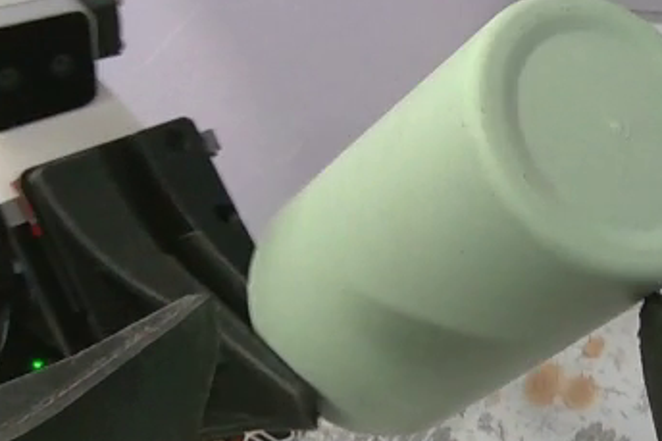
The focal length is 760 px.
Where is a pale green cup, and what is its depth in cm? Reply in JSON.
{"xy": [545, 183], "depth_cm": 13.1}
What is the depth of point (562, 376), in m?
0.624
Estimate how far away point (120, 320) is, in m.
0.243
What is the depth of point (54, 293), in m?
0.259
